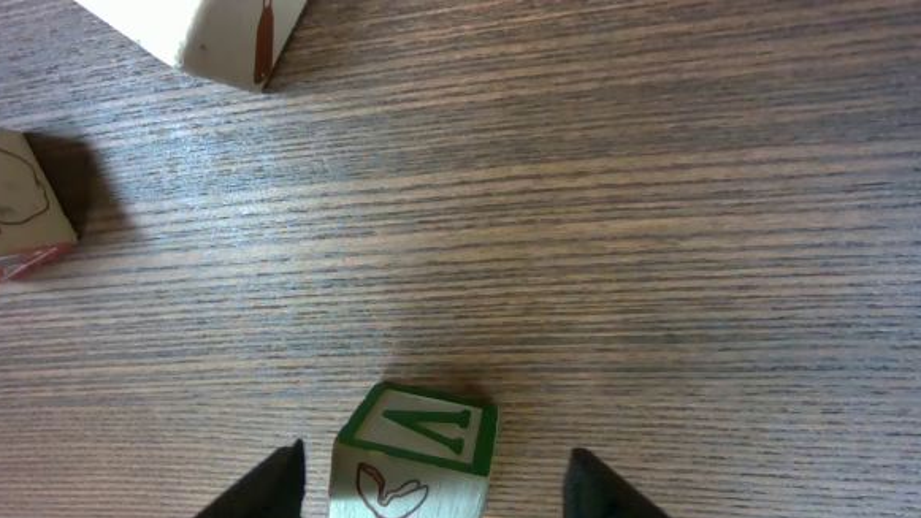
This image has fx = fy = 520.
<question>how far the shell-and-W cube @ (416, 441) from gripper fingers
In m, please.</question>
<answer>That's about 0.007 meters.</answer>
